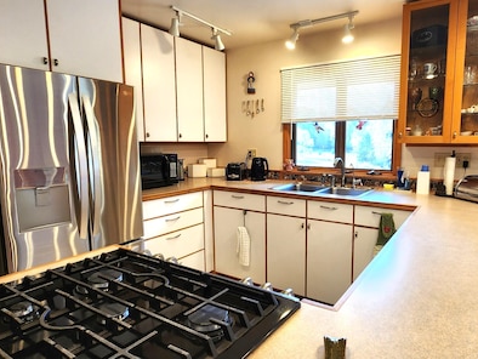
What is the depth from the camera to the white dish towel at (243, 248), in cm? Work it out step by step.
Opposite edges: (243, 226), (244, 266)
Actual size across the view ≈ 35.3 cm
Size in pixels = √((244 - 243)² + (266 - 226)²) = 40 px
Focal length ≈ 330 px
Depth = focal length · actual size / size in pixels = 330 · 35.3 / 40 = 291.2 cm
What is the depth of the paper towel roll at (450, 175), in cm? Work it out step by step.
Opposite edges: (450, 155), (447, 195)
Actual size across the view ≈ 29.1 cm
Size in pixels = √((450 - 447)² + (195 - 155)²) = 40 px
Depth = focal length · actual size / size in pixels = 330 · 29.1 / 40 = 240.1 cm
